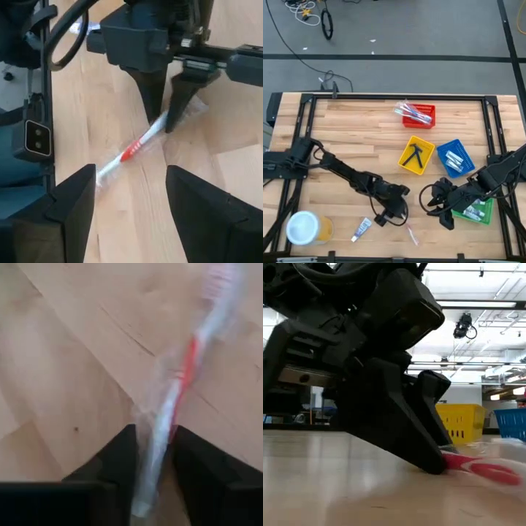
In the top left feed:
Query: How long is a straight line from the fingertips to the slim red-and-white toothbrush seen at column 136, row 147? [cm] Roughly is fine. Leave out the unit.
Result: 17
